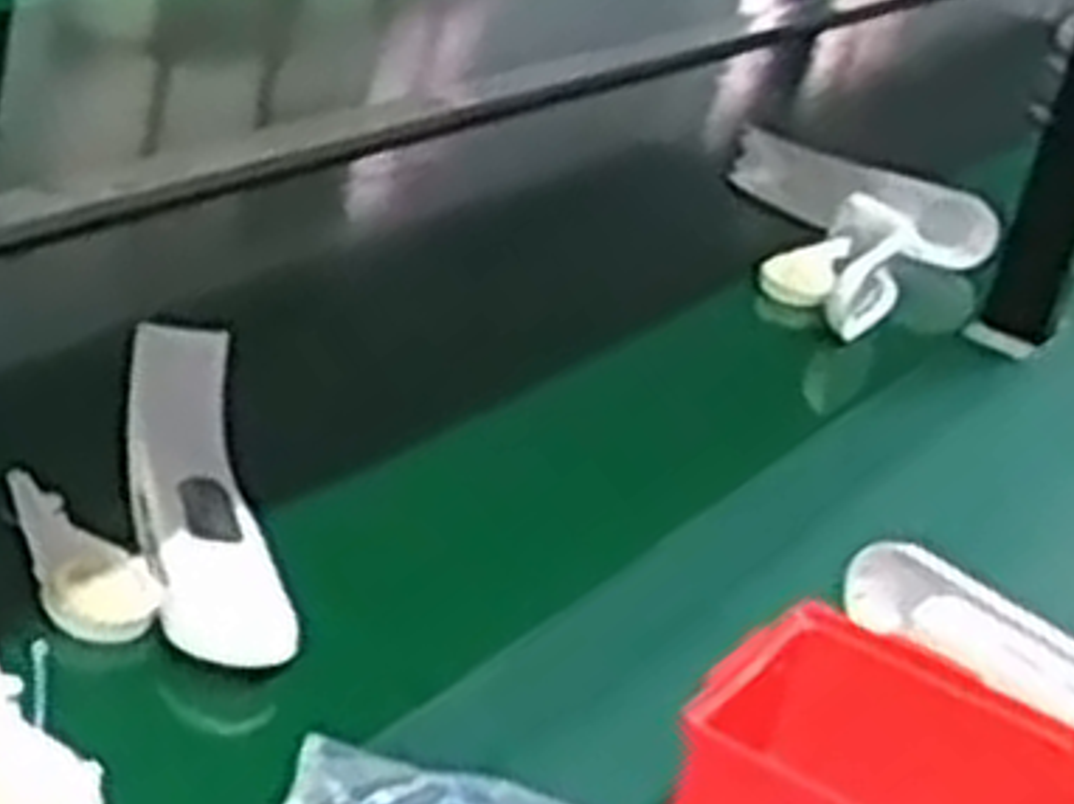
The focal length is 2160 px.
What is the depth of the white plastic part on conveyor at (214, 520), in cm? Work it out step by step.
Opposite edges: (154, 322), (241, 672)
Real size ≈ 15.1 cm
Size in pixels = √((241 - 154)² + (672 - 322)²) = 361 px
Distance = focal length × real size / size in pixels = 2160 × 15.1 / 361 = 90.3 cm
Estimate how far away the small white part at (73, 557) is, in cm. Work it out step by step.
Opposite edges: (5, 487), (160, 602)
Real size ≈ 7.7 cm
Size in pixels = √((160 - 5)² + (602 - 487)²) = 193 px
Distance = focal length × real size / size in pixels = 2160 × 7.7 / 193 = 86.2 cm
